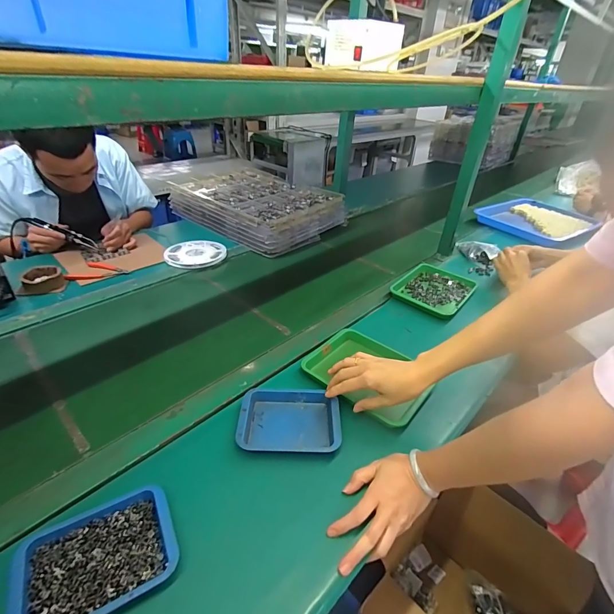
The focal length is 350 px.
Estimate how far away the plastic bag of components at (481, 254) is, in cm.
110.2
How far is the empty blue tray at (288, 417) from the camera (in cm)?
56.6
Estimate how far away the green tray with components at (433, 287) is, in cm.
93.1
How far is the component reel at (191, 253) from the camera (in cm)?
104.7
